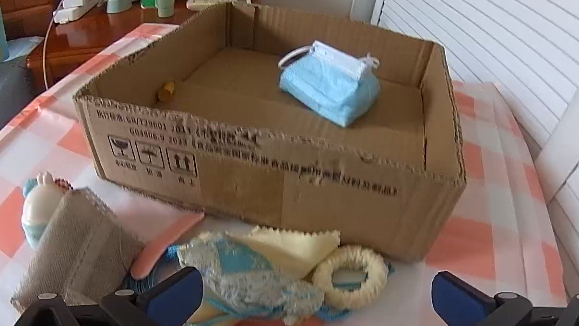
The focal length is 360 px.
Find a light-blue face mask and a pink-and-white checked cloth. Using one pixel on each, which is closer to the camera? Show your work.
Light-blue face mask: at (336, 84), depth ≈ 29.3 cm
Pink-and-white checked cloth: at (497, 240), depth ≈ 25.9 cm
Comparison: 25.9 < 29.3
Answer: pink-and-white checked cloth
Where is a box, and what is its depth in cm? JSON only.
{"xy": [233, 145], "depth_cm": 19.1}
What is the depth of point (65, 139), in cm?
27.1
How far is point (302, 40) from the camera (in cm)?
38.6
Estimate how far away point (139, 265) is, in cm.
19.4
